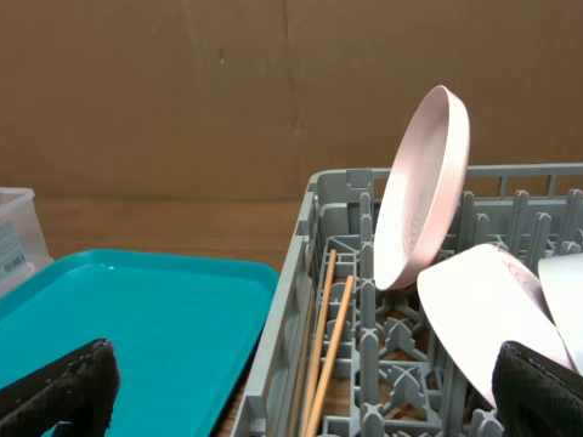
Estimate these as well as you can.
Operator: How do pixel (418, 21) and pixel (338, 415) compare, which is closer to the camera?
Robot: pixel (338, 415)
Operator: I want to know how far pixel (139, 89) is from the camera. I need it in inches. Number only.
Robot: 24.7
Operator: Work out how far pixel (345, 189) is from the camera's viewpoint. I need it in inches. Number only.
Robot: 18.4
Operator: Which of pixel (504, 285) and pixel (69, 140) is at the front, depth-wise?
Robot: pixel (504, 285)
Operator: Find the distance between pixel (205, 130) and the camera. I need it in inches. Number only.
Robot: 24.8
